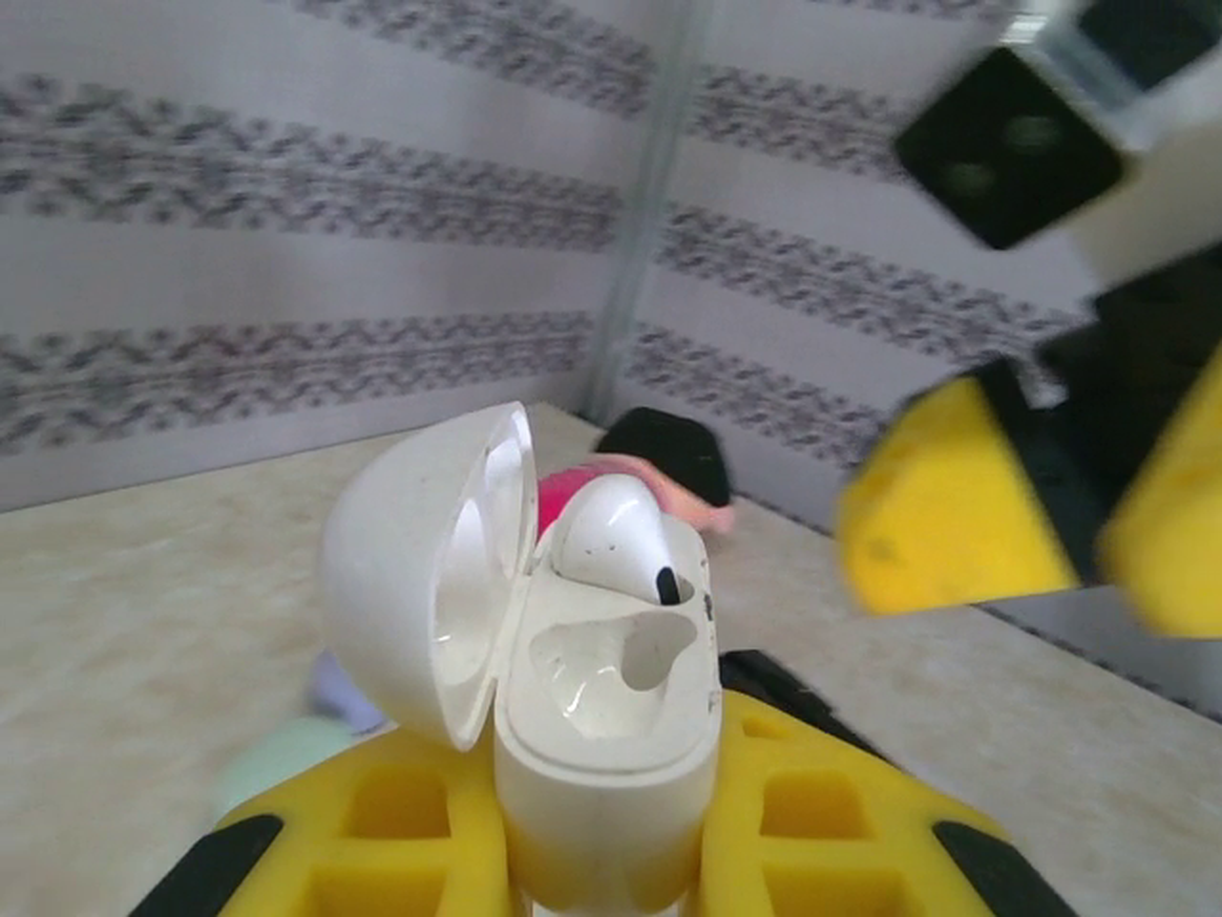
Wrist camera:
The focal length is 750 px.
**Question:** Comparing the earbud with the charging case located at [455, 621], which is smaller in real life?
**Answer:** The earbud

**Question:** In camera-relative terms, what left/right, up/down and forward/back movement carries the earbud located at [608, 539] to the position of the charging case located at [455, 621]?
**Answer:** Left by 1.4 centimeters, down by 0.6 centimeters, back by 1.3 centimeters

